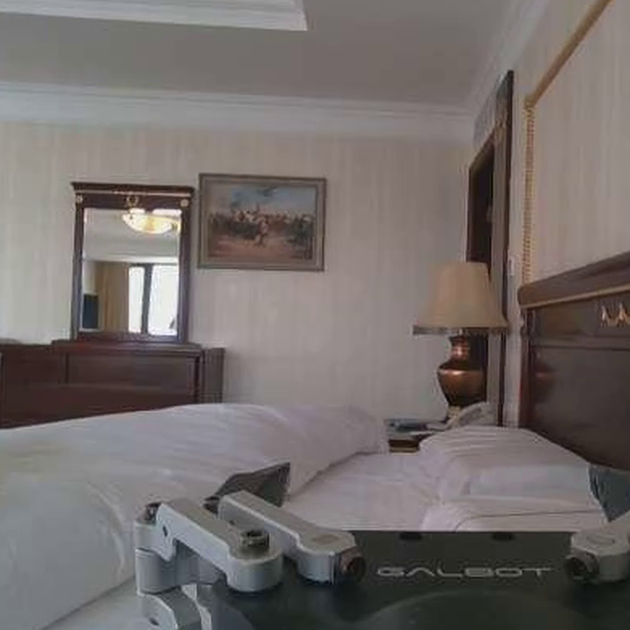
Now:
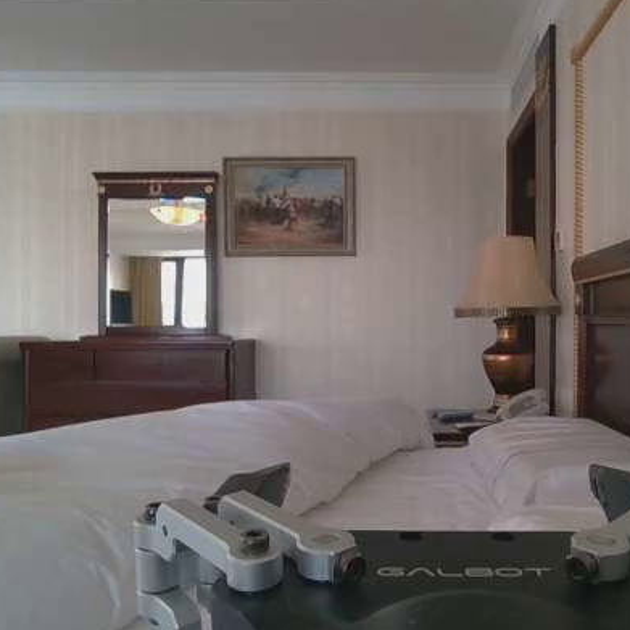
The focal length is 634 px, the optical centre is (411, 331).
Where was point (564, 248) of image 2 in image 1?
[514, 275]
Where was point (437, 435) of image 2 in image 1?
[392, 441]
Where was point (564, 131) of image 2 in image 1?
[517, 168]
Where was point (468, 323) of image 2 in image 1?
[425, 339]
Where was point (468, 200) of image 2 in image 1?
[431, 223]
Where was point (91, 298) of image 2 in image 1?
[64, 304]
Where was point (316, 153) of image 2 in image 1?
[289, 173]
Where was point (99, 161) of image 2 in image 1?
[77, 172]
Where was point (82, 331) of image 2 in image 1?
[54, 335]
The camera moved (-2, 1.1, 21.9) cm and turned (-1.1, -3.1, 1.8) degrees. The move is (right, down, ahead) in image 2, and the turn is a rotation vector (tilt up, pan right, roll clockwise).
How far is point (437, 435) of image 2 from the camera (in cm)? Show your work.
In image 1: (392, 441)
Lens distortion: small
Corrected for the turn = (392, 441) rotated by (1.1, 3.1, -1.8) degrees = (430, 429)
Shift in x = 430 − 437 = -7 px, too small to triangulate
Depth by eye ≈ 210.2 cm
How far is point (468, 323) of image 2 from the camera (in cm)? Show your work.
In image 1: (425, 339)
Lens distortion: small
Corrected for the turn = (425, 339) rotated by (1.1, 3.1, -1.8) degrees = (459, 326)
Shift in x = 459 − 468 = -9 px, too small to triangulate
Depth by eye ≈ 388.1 cm
